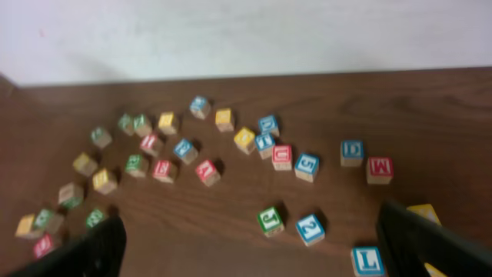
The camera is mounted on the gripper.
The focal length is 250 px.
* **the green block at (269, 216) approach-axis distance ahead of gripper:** 21.2 cm.
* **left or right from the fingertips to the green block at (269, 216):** Right.
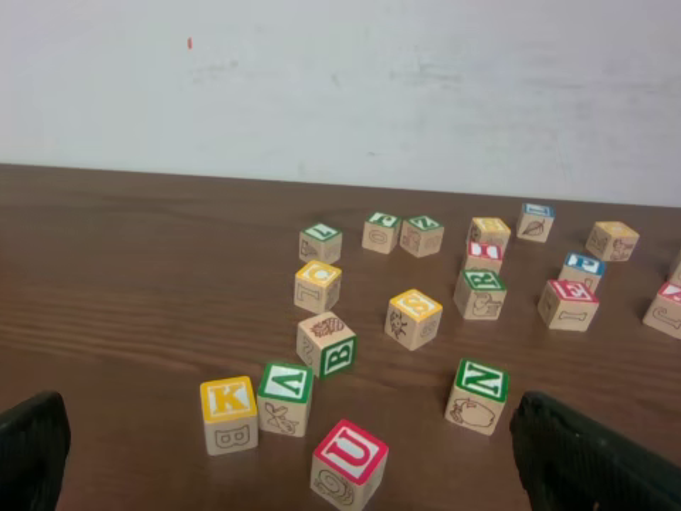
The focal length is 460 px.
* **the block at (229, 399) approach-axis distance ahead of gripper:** 13.2 cm.
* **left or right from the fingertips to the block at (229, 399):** Left.
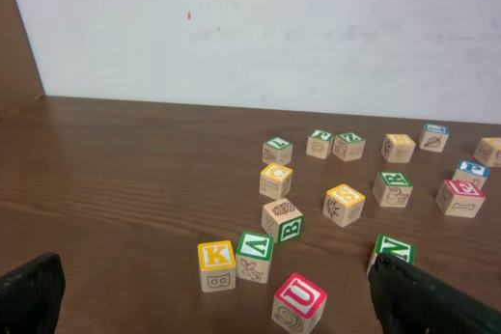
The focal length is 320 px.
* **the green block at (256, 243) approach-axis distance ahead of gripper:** 14.9 cm.
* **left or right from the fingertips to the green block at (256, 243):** Right.
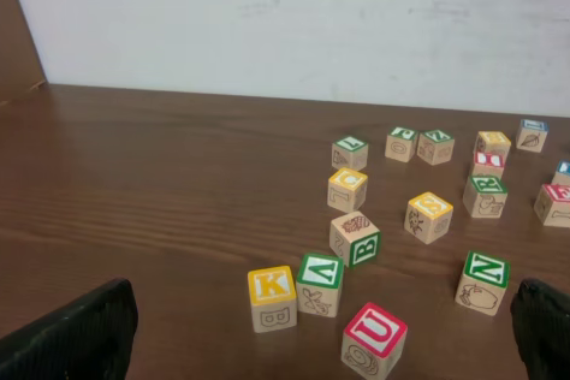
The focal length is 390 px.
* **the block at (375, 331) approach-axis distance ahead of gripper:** 9.9 cm.
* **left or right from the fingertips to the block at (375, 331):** Right.
